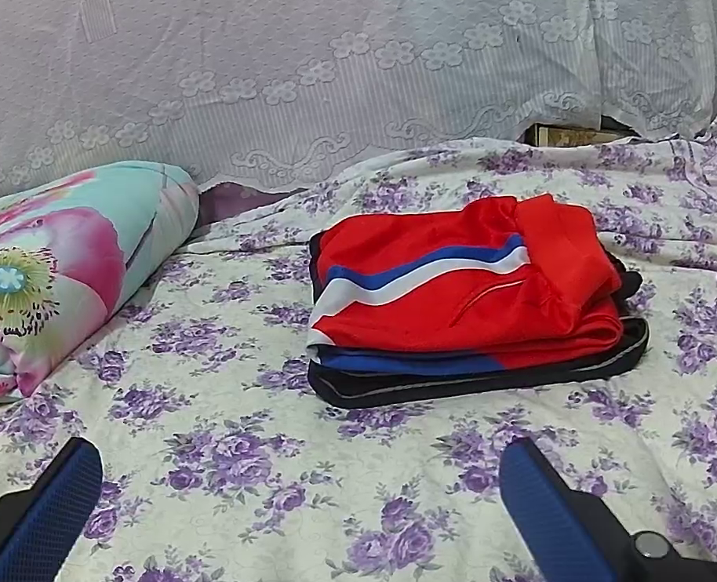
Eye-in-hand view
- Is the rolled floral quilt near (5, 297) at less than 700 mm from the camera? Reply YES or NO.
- YES
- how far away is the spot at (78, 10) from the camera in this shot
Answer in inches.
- approx. 21.1 in
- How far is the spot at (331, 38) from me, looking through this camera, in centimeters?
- approx. 58.1 cm
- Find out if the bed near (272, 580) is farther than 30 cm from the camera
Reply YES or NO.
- NO
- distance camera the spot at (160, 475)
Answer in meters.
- approx. 0.245 m
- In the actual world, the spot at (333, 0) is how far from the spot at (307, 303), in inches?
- approx. 16.3 in
